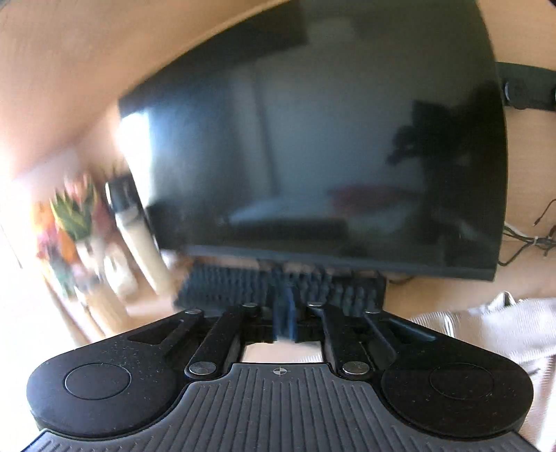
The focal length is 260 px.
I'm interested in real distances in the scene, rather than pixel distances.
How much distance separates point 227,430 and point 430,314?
13.58 inches

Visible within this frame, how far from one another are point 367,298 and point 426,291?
114 millimetres

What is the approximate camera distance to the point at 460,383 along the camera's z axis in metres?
0.045

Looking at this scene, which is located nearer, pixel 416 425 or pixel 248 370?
pixel 416 425

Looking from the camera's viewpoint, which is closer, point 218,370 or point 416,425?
point 416,425

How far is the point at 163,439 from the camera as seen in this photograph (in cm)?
3.5

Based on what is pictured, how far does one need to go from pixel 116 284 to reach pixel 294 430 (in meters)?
0.674

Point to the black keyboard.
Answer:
[250,284]

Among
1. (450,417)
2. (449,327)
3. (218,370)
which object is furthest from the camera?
(449,327)

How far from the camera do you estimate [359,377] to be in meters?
0.057

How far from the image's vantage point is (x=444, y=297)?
34.1 centimetres

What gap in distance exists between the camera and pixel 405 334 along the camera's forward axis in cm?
7.8

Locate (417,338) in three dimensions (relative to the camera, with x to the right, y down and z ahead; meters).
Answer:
(0.050, 0.036, 0.074)

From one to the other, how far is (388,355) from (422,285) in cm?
38.6

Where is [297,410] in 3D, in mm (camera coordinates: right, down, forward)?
(5, 39, 47)

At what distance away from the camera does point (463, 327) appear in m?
0.274

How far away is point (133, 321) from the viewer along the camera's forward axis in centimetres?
49.7

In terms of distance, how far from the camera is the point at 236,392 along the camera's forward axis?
0.173 feet

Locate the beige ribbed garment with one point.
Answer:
(500, 327)
